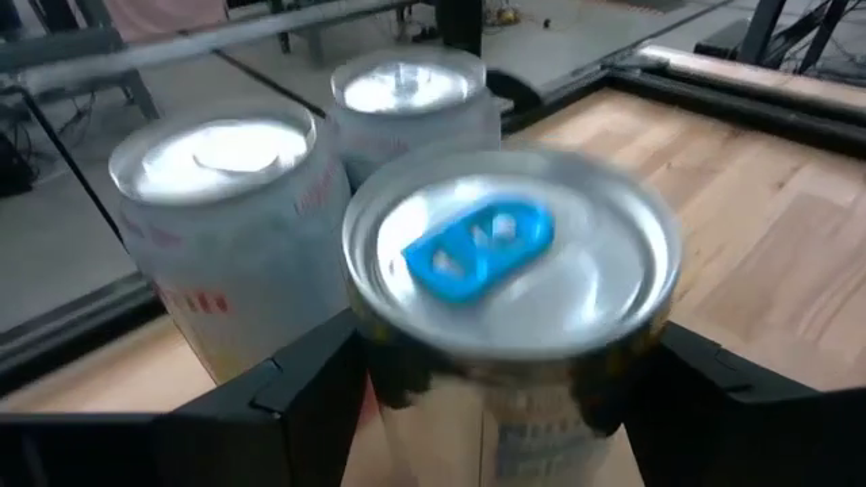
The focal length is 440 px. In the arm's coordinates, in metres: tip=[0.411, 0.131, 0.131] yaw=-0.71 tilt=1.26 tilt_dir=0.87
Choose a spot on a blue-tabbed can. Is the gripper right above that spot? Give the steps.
Blue-tabbed can: at (508, 290)
Spot straight below the gripper: (476, 323)
Error right in the image ~ 0.003 m
Error up in the image ~ -0.022 m, after correcting for the viewing angle (in raw pixels, the point is above the landing spot)
Image right, in the arm's axes = (cos(yaw), sin(yaw)) = (cos(-0.71), sin(-0.71)) = (0.758, -0.652)
Image up, in the arm's axes = (-sin(yaw), cos(yaw)) = (0.652, 0.758)
Move = error right * image right + error up * image up = 0.003 * (0.758, -0.652) + (-0.022) * (0.652, 0.758) = (-0.012, -0.019) m
Goal = tip + move = (0.411, 0.131) + (-0.012, -0.019) = (0.399, 0.112) m
Distance to move = sqrt((-0.012)**2 + (-0.019)**2) = 0.022 m
Lined up (within 0.02 m)? 0.022 >= 0.02, so no
